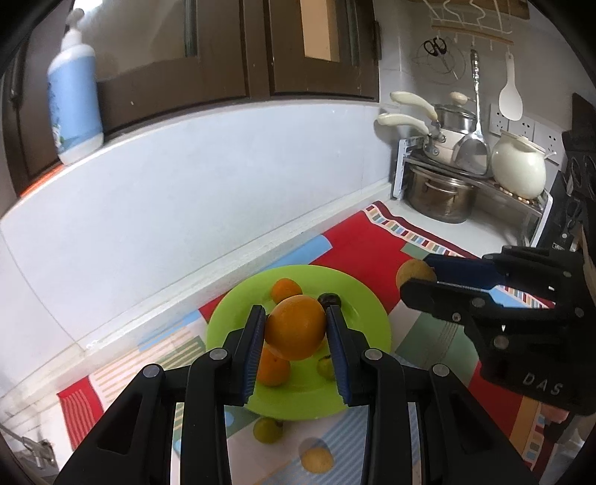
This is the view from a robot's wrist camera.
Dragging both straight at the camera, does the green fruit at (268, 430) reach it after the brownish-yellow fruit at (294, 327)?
Yes

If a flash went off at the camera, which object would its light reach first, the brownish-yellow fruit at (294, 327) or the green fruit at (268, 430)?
The brownish-yellow fruit

